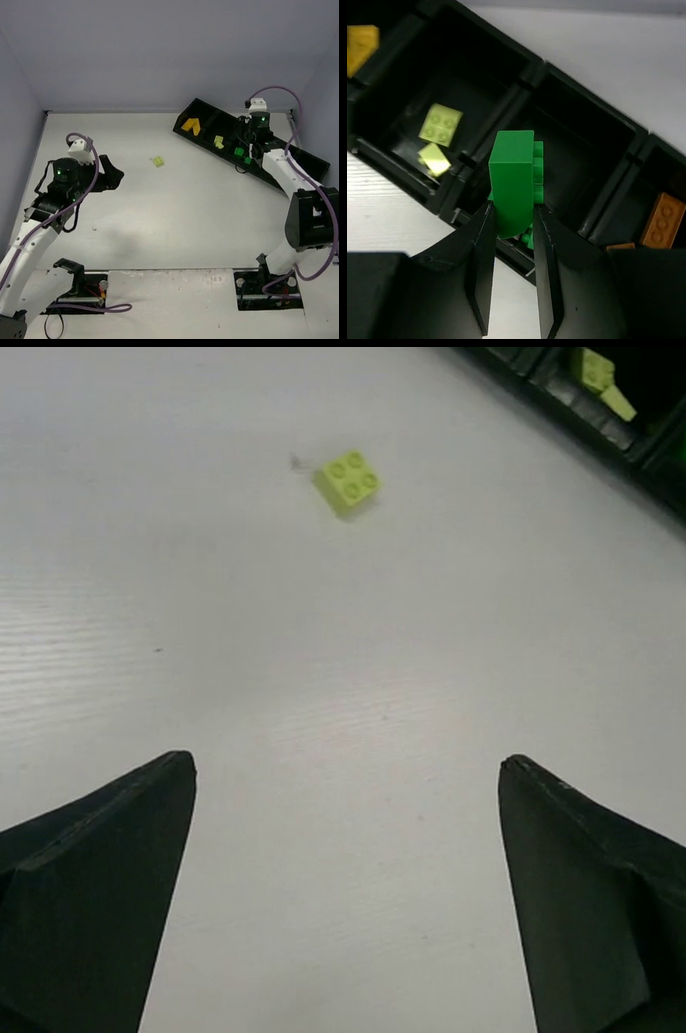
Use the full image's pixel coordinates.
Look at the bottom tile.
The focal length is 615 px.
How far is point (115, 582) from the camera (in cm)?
34.3
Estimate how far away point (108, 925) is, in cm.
10.1
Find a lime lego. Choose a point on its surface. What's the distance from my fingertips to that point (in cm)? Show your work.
Where the fingertips would meet: pixel (342, 766), depth ≈ 14.9 cm
Lime lego: pixel (348, 479), depth ≈ 39.7 cm
Forward = object depth − fingertip depth = 39.7 − 14.9 = 24.8 cm
Right of the fingertips ≈ -0.5 cm
Down from the fingertips ≈ -15.8 cm
Straight-line distance = √(forward² + right² + down²) = √(24.8² + (-0.5)² + (-15.8)²) = 29.4 cm
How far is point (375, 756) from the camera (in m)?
0.39
